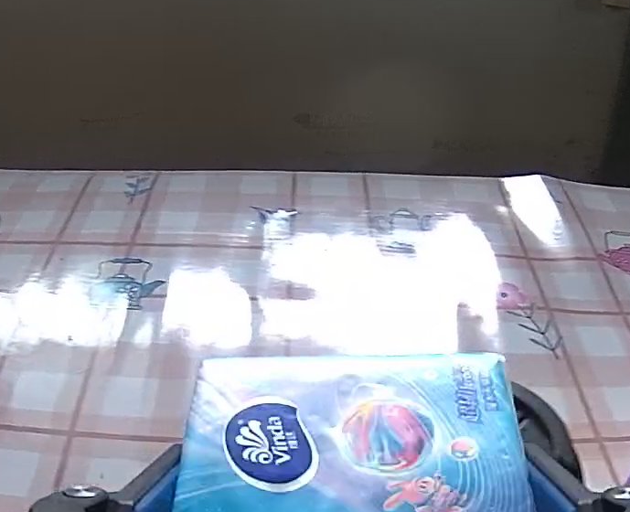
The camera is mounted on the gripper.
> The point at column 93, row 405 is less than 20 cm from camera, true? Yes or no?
No
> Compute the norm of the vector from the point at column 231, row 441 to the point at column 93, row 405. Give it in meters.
0.297 m
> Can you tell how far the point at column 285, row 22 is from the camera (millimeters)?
1083 mm
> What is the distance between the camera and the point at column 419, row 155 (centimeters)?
126.1 cm
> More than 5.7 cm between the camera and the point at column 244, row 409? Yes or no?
Yes
